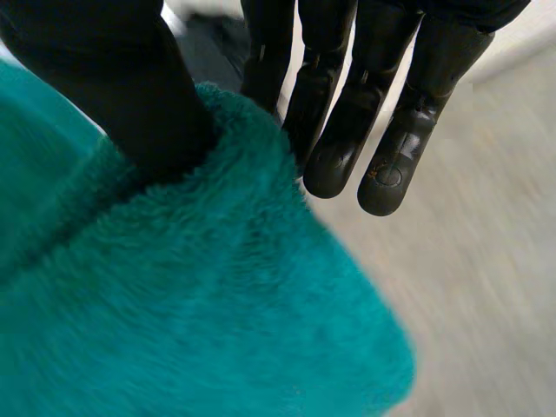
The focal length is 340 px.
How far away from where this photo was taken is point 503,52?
2.428 feet

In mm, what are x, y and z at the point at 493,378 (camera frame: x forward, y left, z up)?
(500, -323, -255)

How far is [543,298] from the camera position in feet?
1.684

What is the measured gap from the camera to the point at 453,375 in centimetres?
52.6

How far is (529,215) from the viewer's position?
1.879 ft

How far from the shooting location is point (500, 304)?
0.536 m

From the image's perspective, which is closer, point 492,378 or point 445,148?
point 492,378

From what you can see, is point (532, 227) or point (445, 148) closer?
point (532, 227)

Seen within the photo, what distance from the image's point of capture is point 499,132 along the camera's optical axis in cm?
66.4

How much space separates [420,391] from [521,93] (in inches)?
23.56

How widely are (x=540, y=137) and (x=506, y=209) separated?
6.17 inches

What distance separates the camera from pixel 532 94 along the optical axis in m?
0.664

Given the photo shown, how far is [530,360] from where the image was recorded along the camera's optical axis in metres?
0.489

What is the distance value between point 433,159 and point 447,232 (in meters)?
0.168

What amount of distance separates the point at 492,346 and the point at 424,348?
0.099 meters

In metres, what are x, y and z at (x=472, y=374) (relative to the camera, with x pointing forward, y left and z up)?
(0.515, -0.300, -0.257)

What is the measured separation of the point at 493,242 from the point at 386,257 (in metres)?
0.183

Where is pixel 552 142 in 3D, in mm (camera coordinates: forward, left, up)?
(605, -496, 112)

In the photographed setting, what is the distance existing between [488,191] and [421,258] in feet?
0.569

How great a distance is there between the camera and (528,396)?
1.550ft

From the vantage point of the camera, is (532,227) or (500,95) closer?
(532,227)
